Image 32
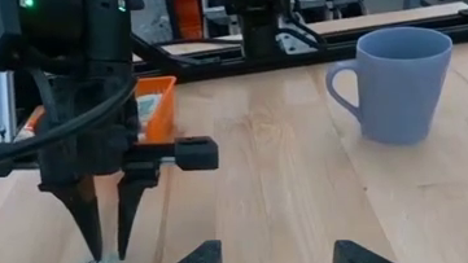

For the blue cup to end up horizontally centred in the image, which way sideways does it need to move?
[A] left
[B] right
[A]
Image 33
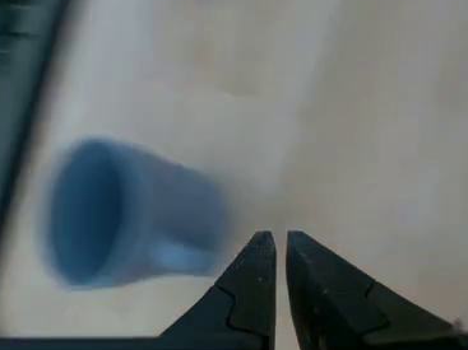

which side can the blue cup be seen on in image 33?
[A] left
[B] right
[A]
